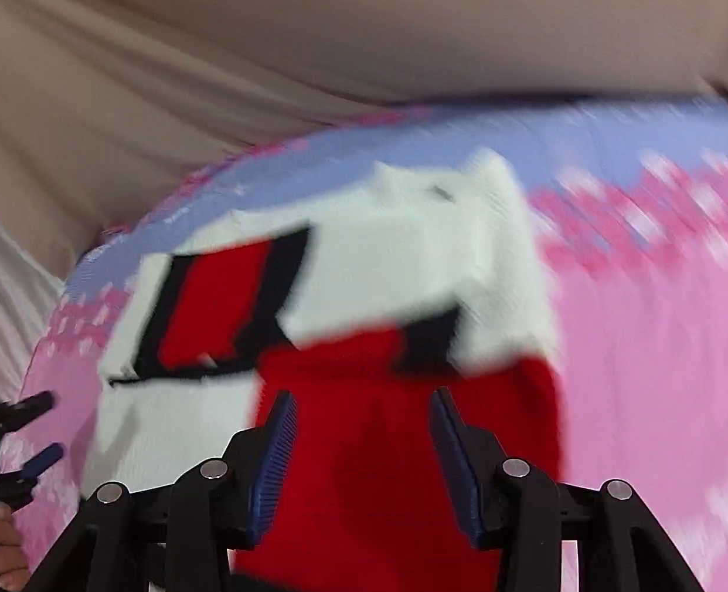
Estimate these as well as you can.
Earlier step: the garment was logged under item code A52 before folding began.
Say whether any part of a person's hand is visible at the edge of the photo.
Yes, at the left edge.

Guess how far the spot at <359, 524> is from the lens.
roughly 0.193 metres

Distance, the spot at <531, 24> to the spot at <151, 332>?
roughly 0.542 metres

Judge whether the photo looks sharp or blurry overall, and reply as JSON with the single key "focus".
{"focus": "blurry"}

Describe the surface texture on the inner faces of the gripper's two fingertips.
Fine ridges

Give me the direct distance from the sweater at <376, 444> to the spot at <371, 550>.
roughly 0.070 metres

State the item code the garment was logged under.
A52

